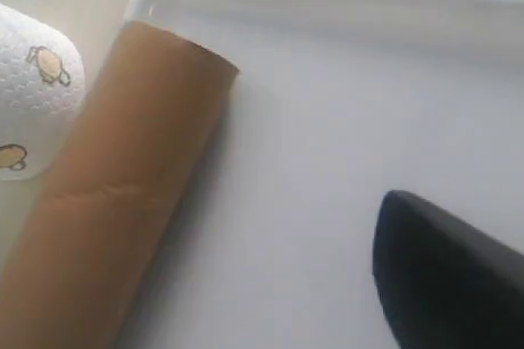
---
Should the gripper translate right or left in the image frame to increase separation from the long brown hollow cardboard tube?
right
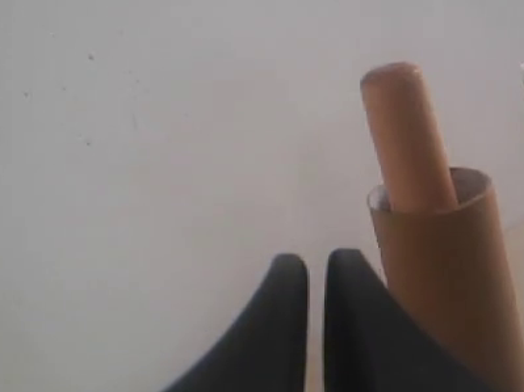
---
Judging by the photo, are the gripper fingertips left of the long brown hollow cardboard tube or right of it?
left
